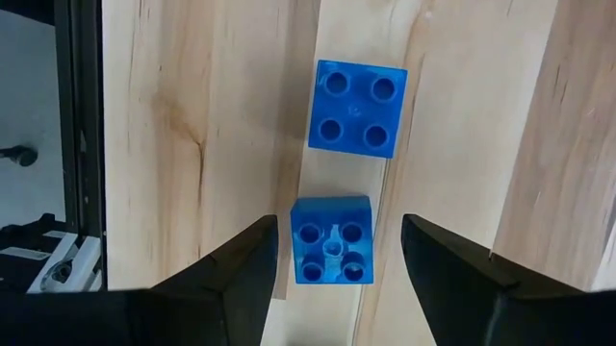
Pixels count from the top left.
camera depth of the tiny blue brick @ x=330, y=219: 119 mm
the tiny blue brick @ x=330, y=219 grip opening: 30 mm
